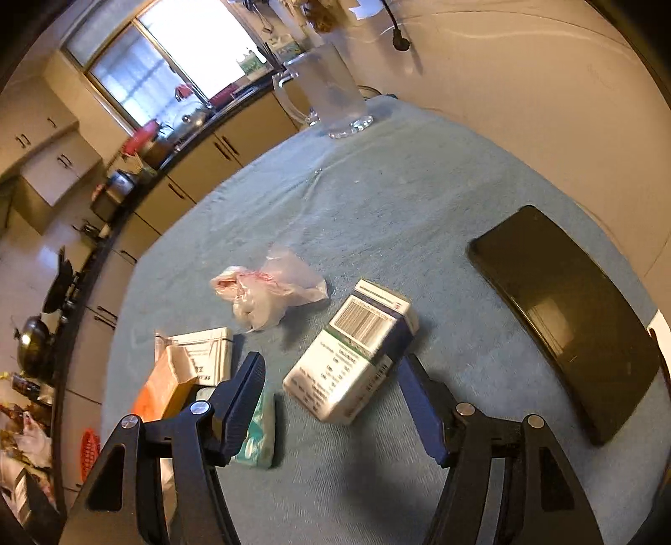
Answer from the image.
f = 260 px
Which is the far one, the point at (468,155) or the point at (242,83)? Of the point at (468,155) and the point at (242,83), the one with the larger depth is the point at (242,83).
How far away from the viewer does the point at (354,334) sit, in centimetres? Round it. The point at (354,334) is at a depth of 13 cm.
Between the point at (475,352) and the point at (390,156), how much farther out is the latter, in centimetres? Round it. Relative to the point at (475,352), the point at (390,156) is further back by 14 cm.
Identify whichever of the point at (448,333) and the point at (298,354) lies farther from the camera. Of the point at (448,333) and the point at (298,354), the one farther from the camera is the point at (298,354).
Between the point at (390,156) and the point at (448,333), how far is it, in centimetres? Round it. The segment joining the point at (448,333) and the point at (390,156) has a length of 22 cm.
